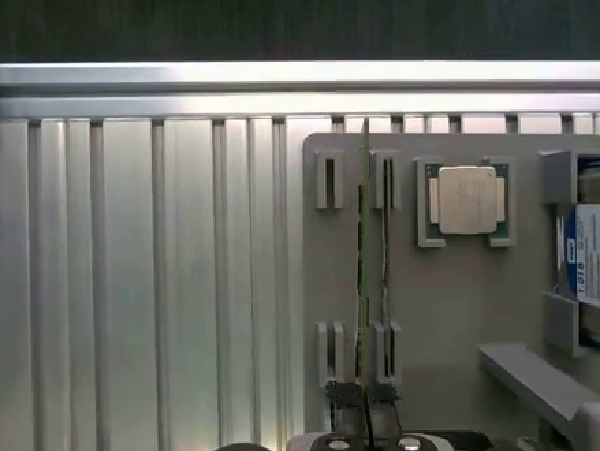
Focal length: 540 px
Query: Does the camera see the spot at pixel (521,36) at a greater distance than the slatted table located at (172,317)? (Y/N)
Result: Y
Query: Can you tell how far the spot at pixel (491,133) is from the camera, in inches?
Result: approximately 13.9 in
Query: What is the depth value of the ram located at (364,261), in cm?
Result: approximately 34.8 cm
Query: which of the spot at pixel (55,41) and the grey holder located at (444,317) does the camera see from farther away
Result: the spot at pixel (55,41)
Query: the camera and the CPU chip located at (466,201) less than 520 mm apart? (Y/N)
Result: Y
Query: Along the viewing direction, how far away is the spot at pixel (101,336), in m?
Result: approximately 0.362 m
